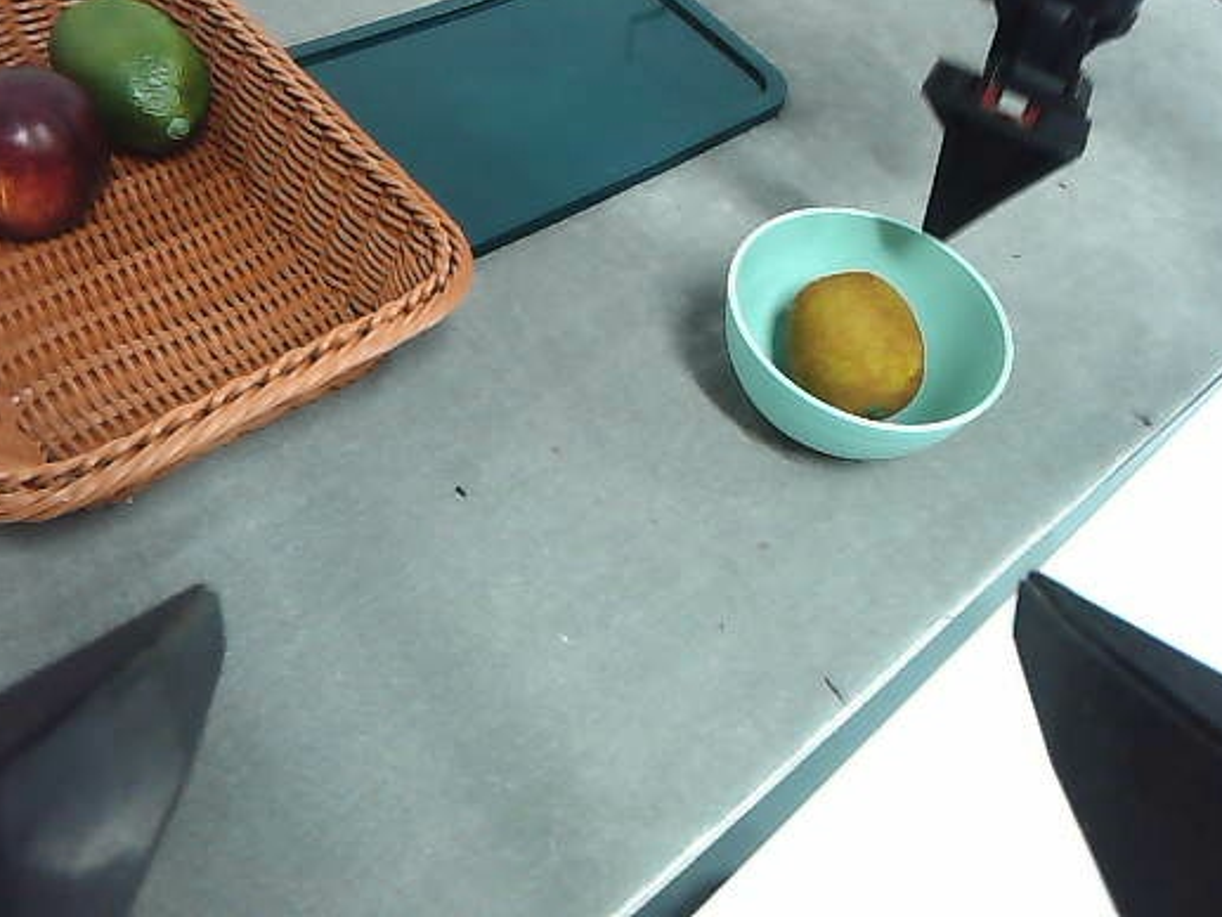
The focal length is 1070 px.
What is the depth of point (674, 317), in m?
0.497
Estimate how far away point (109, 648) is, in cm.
10.4
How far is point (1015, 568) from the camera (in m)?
0.445
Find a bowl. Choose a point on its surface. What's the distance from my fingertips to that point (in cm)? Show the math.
Where the fingertips would meet: at (631, 608), depth ≈ 12.3 cm
Bowl: at (823, 414), depth ≈ 42.0 cm
Ahead = object depth − fingertip depth = 42.0 − 12.3 = 29.7 cm
Right of the fingertips ≈ 7.8 cm
Down from the fingertips ≈ -0.4 cm
Total distance = √(ahead² + right² + down²) = √(29.7² + 7.8² + (-0.4)²) = 30.7 cm
